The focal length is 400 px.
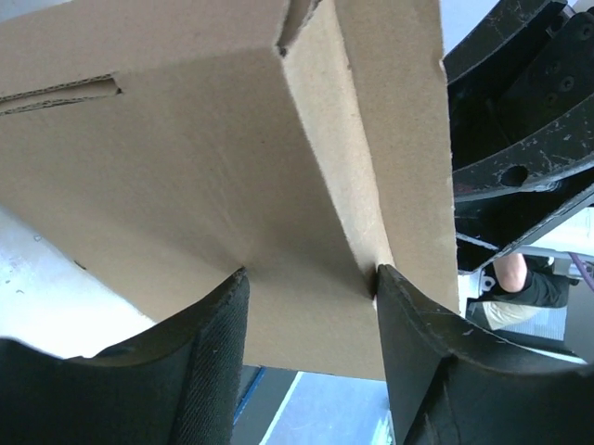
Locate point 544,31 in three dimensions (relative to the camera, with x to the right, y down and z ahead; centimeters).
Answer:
(9.7, -7.5, 15.2)

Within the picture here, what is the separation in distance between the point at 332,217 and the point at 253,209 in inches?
0.92

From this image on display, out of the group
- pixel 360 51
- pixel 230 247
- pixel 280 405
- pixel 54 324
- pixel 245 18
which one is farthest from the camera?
pixel 280 405

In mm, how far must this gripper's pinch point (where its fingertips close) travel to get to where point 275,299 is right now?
24

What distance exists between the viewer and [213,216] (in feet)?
0.407

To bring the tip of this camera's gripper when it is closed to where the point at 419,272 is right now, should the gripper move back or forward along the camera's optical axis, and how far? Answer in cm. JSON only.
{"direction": "forward", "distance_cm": 2.0}

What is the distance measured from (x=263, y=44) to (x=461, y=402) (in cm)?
6.9

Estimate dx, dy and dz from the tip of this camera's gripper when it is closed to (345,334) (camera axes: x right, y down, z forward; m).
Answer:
(0.014, 0.029, 0.023)

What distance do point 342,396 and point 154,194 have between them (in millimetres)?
481

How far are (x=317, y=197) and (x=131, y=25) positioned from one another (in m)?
0.060

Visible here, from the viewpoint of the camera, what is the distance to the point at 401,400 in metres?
0.101

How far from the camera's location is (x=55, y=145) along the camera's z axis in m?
0.116

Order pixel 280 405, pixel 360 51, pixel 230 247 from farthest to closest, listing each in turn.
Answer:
pixel 280 405
pixel 230 247
pixel 360 51

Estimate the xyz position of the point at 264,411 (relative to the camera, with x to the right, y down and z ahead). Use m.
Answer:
(-0.027, 0.162, 0.344)

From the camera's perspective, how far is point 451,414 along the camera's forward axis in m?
0.065

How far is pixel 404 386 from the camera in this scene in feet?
0.320

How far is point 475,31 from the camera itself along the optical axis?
0.164 meters

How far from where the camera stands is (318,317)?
16.5 cm

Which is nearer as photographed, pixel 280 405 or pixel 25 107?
pixel 25 107

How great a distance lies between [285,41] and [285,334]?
0.476ft

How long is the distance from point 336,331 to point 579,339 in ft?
3.261

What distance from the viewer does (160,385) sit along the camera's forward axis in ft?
0.204

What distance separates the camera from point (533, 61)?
15.9 centimetres

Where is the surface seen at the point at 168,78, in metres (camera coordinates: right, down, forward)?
(-0.027, -0.030, 0.085)

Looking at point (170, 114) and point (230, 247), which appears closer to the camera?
point (170, 114)

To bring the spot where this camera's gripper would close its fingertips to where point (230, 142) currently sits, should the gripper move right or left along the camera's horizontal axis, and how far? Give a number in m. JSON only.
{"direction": "left", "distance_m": 0.022}
